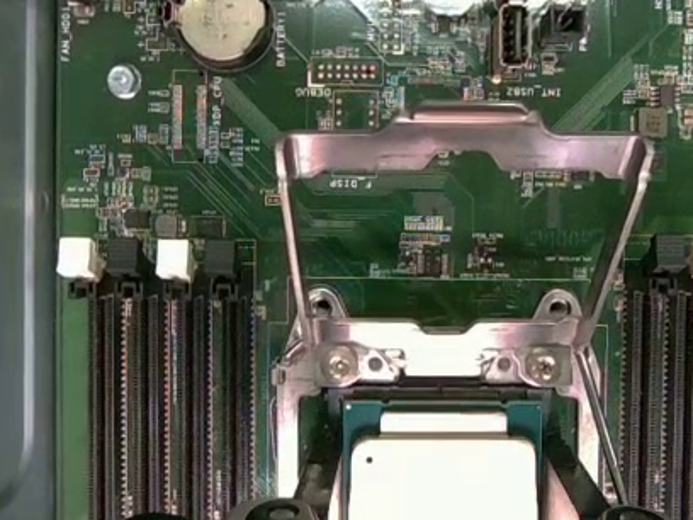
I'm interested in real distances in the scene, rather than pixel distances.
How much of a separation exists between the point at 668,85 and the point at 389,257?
77 mm

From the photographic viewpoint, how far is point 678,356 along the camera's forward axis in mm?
152

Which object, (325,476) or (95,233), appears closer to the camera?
(325,476)

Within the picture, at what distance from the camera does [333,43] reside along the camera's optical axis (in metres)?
0.156

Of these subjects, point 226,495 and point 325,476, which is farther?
point 226,495

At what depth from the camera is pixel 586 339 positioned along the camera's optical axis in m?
0.156

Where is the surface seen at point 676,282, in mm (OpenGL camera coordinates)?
(74, -5, -144)

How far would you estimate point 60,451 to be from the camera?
0.165 m

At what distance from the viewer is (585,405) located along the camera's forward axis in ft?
0.509

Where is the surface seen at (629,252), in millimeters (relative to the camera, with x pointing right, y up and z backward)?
(67, 2, -155)

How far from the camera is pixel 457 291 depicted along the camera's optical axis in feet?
0.518

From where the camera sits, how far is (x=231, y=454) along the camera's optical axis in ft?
0.532

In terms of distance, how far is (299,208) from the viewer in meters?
0.159

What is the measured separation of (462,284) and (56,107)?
0.341ft

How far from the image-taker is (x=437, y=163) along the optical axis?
6.09 inches

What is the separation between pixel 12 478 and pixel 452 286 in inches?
4.16

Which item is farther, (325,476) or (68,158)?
(68,158)

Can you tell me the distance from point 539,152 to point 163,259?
0.087m

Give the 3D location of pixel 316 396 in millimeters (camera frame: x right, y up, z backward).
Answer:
(-7, -32, -160)

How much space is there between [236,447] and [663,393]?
10.1cm

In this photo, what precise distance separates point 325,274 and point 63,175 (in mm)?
66
